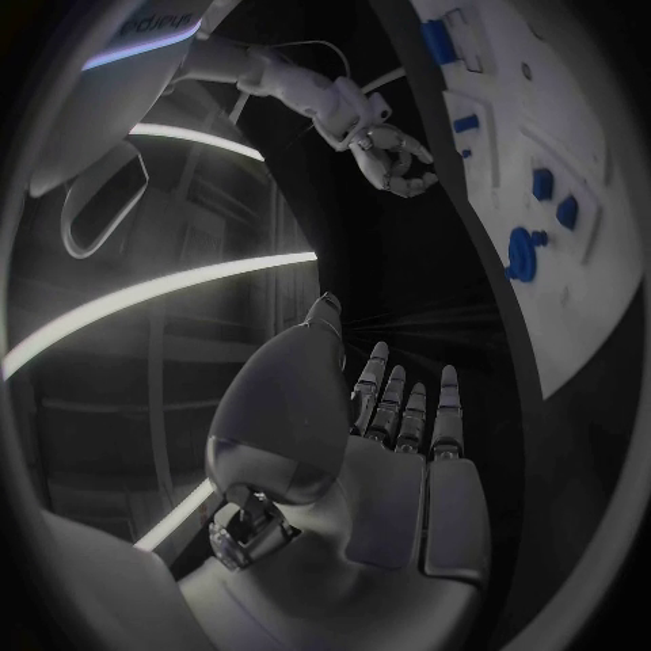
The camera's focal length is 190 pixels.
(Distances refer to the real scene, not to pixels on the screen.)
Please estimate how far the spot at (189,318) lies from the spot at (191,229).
Approx. 0.97 m.

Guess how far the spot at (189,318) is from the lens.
Approx. 1.80 m.

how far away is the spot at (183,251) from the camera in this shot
Approx. 1.82 m.

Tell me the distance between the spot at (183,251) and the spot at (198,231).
Approx. 0.34 m.

